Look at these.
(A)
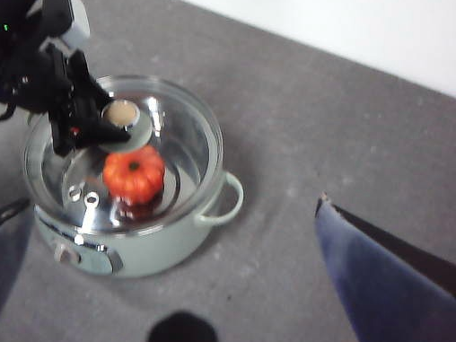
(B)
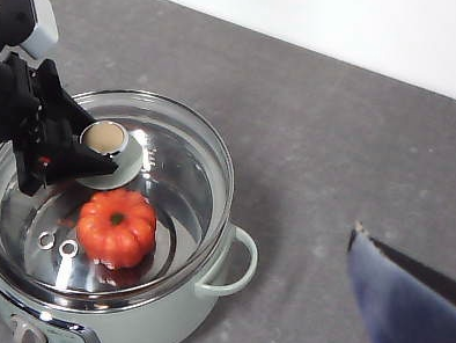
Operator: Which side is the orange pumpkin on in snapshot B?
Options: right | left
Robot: left
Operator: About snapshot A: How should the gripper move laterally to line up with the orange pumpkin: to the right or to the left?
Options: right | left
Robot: left
